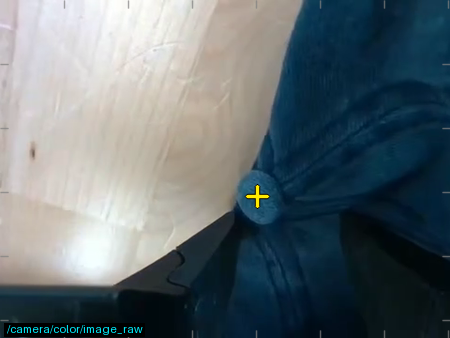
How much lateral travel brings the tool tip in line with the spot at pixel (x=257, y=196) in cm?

0.8 to the left

